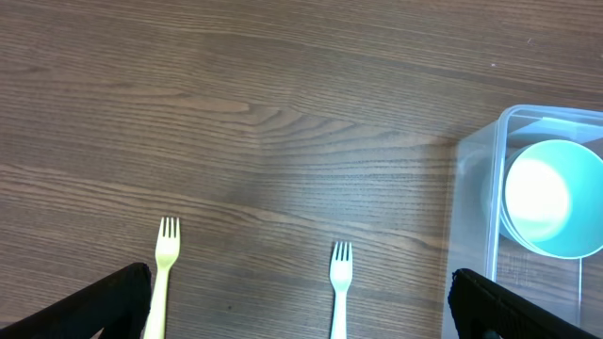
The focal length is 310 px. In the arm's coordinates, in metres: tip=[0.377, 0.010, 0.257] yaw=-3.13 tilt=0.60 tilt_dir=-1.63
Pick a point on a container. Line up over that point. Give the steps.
Container: pixel (558, 282)
Going straight down, the gripper lands at: (289, 231)
Error right in the picture ≈ 0.319 m
Error up in the picture ≈ -0.059 m
Picture right, in the arm's axes = (cos(yaw), sin(yaw)) = (cos(-3.13), sin(-3.13)) = (-1.000, -0.012)
Picture up, in the arm's axes = (-sin(yaw), cos(yaw)) = (0.012, -1.000)
Move = error right × picture right + error up × picture up = 0.319 × (-1.000, -0.012) + (-0.059) × (0.012, -1.000) = (-0.320, 0.055) m
New position = tip + move = (0.377, 0.010) + (-0.320, 0.055) = (0.057, 0.065) m
Length of the move = √((-0.320)² + 0.055²) = 0.325 m
Lined up to begin with (within 0.02 m)? 0.325 ≥ 0.02, so no
